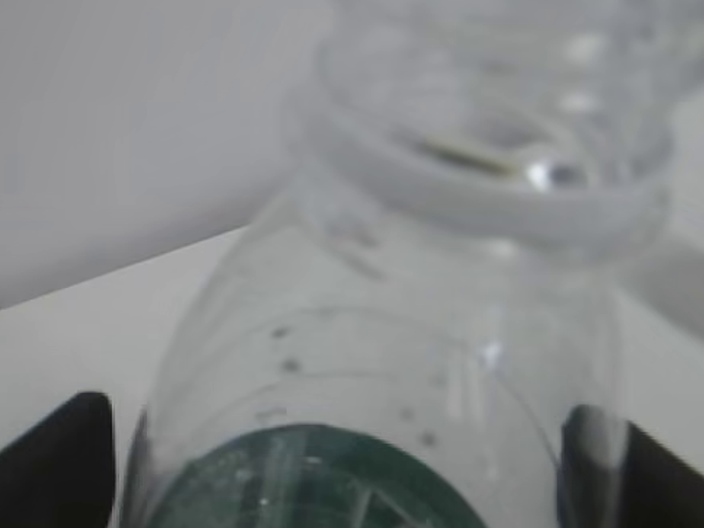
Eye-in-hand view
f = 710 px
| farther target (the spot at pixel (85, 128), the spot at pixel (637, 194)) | the spot at pixel (637, 194) |
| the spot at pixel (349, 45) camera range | 330mm |
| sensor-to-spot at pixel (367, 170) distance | 359mm |
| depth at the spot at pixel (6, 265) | 267mm |
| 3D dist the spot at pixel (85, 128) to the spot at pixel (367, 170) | 146mm |
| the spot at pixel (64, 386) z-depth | 231mm |
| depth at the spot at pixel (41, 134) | 247mm |
